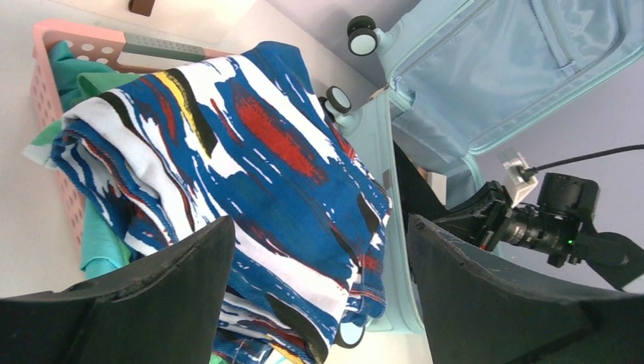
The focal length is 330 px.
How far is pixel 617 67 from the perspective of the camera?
0.676 meters

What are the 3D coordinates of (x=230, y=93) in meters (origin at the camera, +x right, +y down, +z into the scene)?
(-0.085, -0.082, 0.297)

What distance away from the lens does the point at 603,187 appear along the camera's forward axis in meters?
0.730

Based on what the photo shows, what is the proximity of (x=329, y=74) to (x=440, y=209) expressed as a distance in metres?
0.359

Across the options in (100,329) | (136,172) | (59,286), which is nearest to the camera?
(100,329)

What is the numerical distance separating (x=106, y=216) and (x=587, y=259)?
551 mm

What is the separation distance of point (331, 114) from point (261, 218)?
0.361 m

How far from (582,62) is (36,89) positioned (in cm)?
87.9

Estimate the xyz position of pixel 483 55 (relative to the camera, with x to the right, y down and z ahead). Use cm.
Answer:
(29.8, -23.8, 60.3)

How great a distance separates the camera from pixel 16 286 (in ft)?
0.794

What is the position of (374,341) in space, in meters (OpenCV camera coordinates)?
(0.081, 0.249, 0.511)

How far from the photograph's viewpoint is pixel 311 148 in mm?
329

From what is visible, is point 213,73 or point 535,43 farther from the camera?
point 535,43

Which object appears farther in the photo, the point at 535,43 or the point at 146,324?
the point at 535,43

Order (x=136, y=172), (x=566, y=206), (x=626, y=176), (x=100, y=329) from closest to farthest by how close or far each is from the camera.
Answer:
(x=100, y=329)
(x=136, y=172)
(x=566, y=206)
(x=626, y=176)

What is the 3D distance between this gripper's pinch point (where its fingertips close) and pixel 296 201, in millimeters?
159

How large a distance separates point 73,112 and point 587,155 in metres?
0.936

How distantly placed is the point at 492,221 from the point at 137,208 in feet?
1.466

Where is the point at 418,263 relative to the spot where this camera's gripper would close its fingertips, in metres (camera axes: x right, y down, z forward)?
(0.039, 0.014, -0.020)

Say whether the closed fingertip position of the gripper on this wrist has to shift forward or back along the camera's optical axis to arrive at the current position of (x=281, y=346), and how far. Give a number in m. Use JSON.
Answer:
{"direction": "forward", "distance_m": 0.072}

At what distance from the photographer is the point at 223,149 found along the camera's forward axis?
289 millimetres

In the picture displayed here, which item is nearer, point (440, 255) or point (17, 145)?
point (440, 255)

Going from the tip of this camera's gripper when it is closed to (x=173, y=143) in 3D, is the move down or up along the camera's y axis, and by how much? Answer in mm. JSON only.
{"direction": "up", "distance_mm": 48}

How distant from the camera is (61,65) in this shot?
0.822 ft

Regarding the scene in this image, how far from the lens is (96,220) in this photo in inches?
8.21

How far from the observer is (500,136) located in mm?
797

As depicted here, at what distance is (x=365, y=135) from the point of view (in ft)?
1.843
